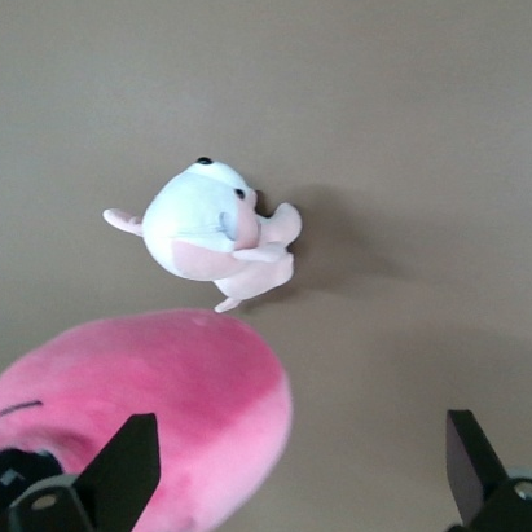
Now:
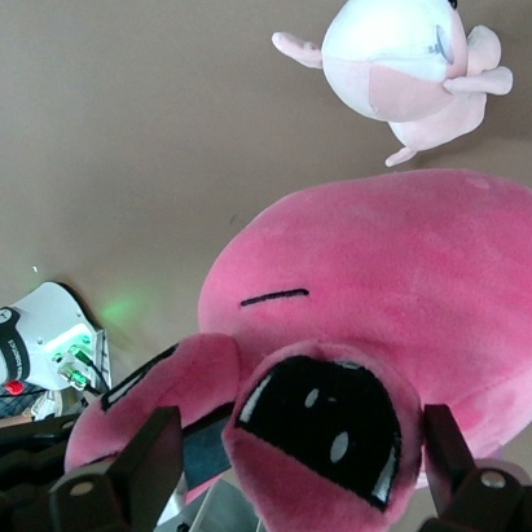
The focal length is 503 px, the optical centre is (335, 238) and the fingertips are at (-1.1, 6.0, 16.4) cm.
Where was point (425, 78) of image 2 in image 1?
[216, 250]
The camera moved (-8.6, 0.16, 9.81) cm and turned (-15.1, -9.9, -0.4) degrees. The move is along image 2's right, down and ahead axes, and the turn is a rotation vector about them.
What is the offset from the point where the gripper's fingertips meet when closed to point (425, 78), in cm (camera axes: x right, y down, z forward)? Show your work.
Match in image 1: (216, 250)
Lens distortion: small
With the camera's turn undone = (216, 250) rotated by (15.1, 9.9, 0.4) degrees = (304, 116)
Shift in x = 304 - 425 = -121 px
Pixels from centre = 304 - 335 = -31 px
Depth = (focal length × move right - pixels from centre × move ahead) / shift = (503 × (-8.6) - (-31) × 9.81) / (-121) = (-4325.8 - (-304.11)) / (-121) = -4021.69 / (-121) = 33.2 cm
Right of the camera = (x - centre x) × depth / focal length = (425 - 335) × 33.2 / 503 = 5.9 cm
Down from the camera = (y - centre y) × depth / focal length = (78 - 238) × 33.2 / 503 = -10.6 cm
From the fingertips = (right, down, depth) - fingertips = (5.9, -10.6, 33.2) - (-1.1, 6.0, 16.4) = (7.0, -16.6, 16.8) cm
Between the fingers? no
